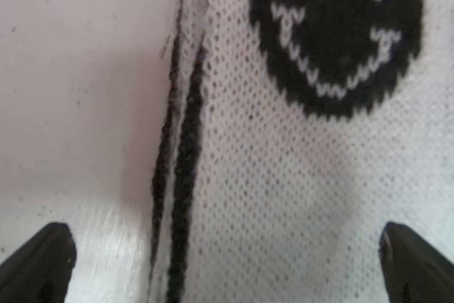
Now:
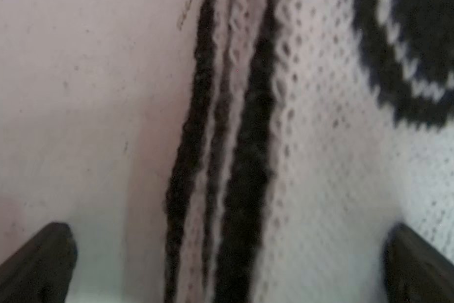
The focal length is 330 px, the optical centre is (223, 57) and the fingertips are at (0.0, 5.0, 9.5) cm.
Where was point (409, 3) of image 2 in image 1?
[305, 30]
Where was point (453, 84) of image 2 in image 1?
[352, 86]
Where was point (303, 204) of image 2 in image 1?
[225, 173]
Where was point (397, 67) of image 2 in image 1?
[302, 75]
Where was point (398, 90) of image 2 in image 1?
[304, 91]
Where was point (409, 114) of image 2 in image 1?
[317, 109]
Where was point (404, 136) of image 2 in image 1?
[316, 126]
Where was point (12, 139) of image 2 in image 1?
[42, 144]
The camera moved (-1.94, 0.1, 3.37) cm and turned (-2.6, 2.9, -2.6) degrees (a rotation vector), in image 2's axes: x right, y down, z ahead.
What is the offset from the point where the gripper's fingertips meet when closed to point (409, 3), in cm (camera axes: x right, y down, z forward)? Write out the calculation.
Same point in image 1: (305, 30)
Lens distortion: small
Without the rotation = (305, 30) rotated by (2.6, -2.9, 2.6) degrees = (289, 19)
Disparity in x = 289 - 409 = -120 px
Pixels from centre = 289 - 223 = 66 px
Depth = (focal length * move right - pixels from centre * move ahead) / disparity = (330 * (-1.94) - 66 * 3.37) / (-120) = (-640.2 - 222.42) / (-120) = -862.62 / (-120) = 7.2 cm
Right of the camera = (x - centre x) * depth / focal length = (409 - 223) * 7.2 / 330 = 4.1 cm
Down from the camera = (y - centre y) * depth / focal length = (3 - 57) * 7.2 / 330 = -1.2 cm
From the fingertips = (right, down, depth) - fingertips = (4.1, -1.2, 7.2) - (0.0, 5.0, 9.5) = (4.1, -6.2, -2.3) cm
Between the fingers? no
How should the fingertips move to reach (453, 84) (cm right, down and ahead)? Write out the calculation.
Same point in image 1: (352, 86)
Lens distortion: small
Without the rotation = (352, 86) rotated by (2.6, -2.9, 2.6) degrees = (332, 76)
Disparity in x = 332 - 453 = -121 px
Pixels from centre = 332 - 223 = 109 px
Depth = (focal length * move right - pixels from centre * move ahead) / disparity = (330 * (-1.94) - 109 * 3.37) / (-121) = (-640.2 - 367.33) / (-121) = -1007.53 / (-121) = 8.3 cm
Right of the camera = (x - centre x) * depth / focal length = (453 - 223) * 8.3 / 330 = 5.8 cm
Down from the camera = (y - centre y) * depth / focal length = (84 - 57) * 8.3 / 330 = 0.7 cm
From the fingertips = (right, down, depth) - fingertips = (5.8, 0.7, 8.3) - (0.0, 5.0, 9.5) = (5.8, -4.3, -1.2) cm
Between the fingers? no
